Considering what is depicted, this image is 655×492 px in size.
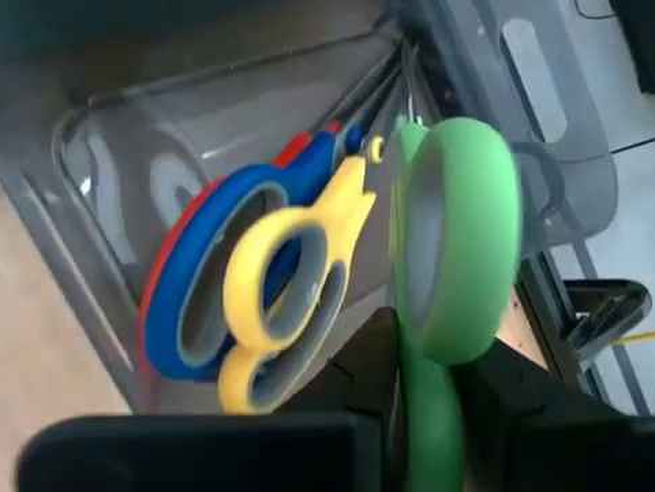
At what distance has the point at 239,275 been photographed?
0.116m

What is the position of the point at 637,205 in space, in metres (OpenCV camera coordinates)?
(1.325, -0.173, 1.758)

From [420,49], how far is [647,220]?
205.5 centimetres

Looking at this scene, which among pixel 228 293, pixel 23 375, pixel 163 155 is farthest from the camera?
pixel 163 155

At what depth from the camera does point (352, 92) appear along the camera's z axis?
0.218 m

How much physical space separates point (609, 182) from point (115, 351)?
0.700 feet

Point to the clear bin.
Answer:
[94,151]

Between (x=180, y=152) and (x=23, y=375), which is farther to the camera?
(x=180, y=152)

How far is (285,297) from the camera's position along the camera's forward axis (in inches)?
5.37

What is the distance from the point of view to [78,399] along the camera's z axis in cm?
16.5

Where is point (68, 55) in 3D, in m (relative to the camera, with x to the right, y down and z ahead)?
(-0.094, -0.070, 0.171)

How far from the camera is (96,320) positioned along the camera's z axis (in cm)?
16.9

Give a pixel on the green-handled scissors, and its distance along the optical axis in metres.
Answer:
(450, 239), 0.057 metres

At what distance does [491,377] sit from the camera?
67 millimetres

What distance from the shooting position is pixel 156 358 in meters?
0.120

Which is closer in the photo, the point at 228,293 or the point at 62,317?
the point at 228,293

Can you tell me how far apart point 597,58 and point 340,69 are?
2.004m

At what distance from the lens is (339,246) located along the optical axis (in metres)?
0.149

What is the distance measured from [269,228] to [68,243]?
0.089 meters
